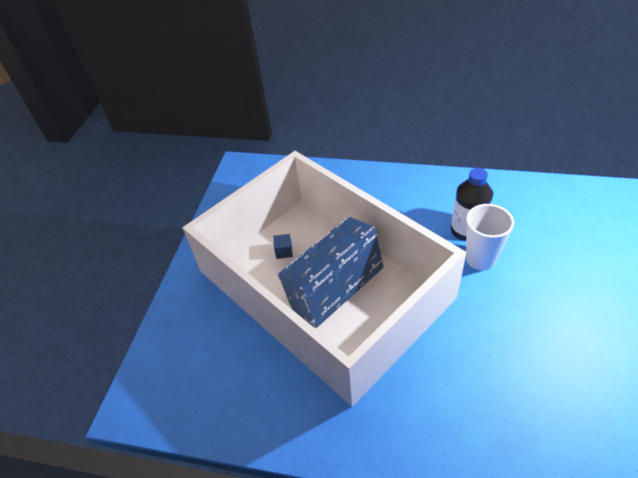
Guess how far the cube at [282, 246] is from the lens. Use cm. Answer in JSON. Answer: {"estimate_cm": 93.2}
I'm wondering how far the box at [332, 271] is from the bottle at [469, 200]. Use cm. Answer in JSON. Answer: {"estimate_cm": 27.1}
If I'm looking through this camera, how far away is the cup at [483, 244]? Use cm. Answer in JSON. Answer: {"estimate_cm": 84.2}
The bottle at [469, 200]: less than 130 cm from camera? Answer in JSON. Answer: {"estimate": true}
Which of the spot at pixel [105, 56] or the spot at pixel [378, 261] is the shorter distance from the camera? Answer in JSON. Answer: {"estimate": "spot at pixel [378, 261]"}
